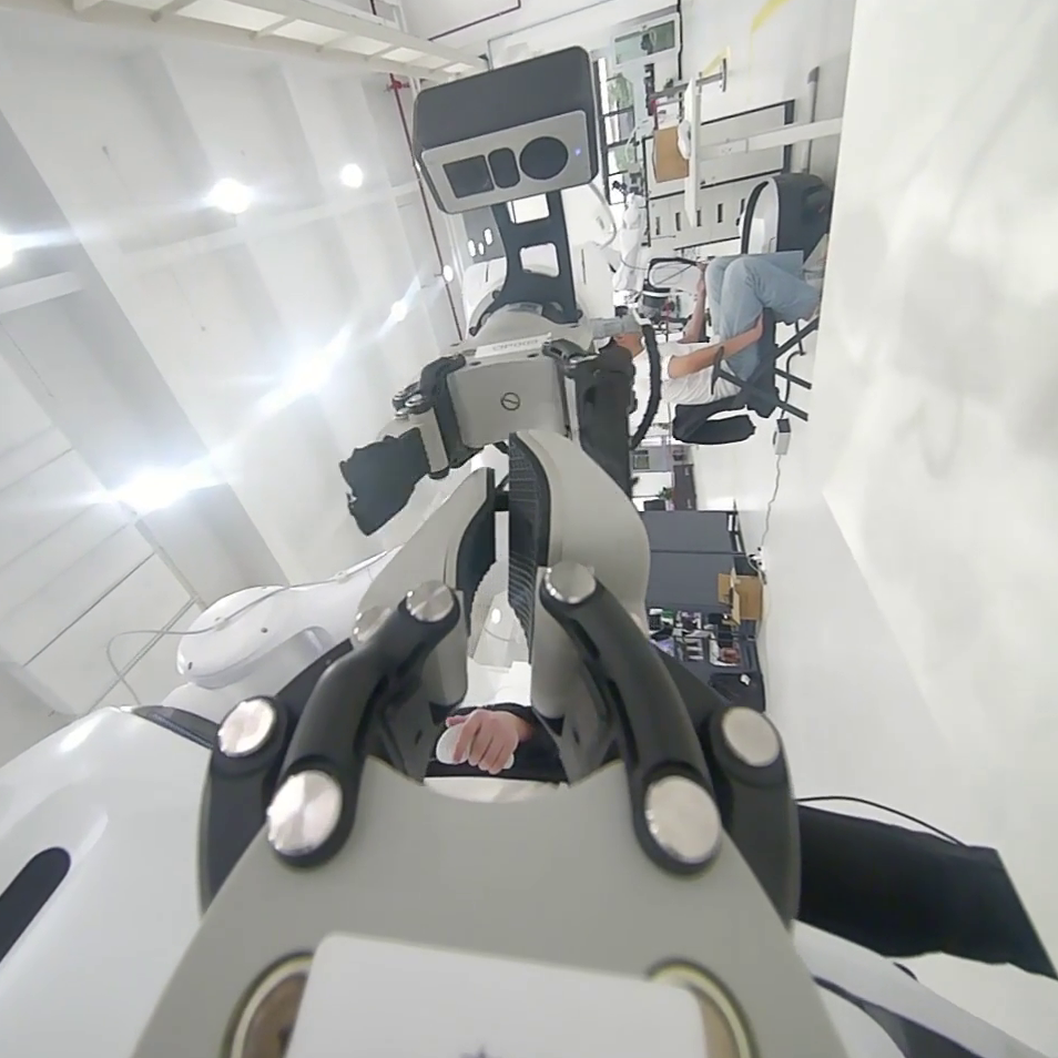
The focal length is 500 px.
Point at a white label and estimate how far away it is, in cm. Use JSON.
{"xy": [389, 1013], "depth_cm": 4.6}
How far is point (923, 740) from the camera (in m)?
1.627
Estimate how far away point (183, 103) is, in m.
3.814
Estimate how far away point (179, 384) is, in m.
3.771
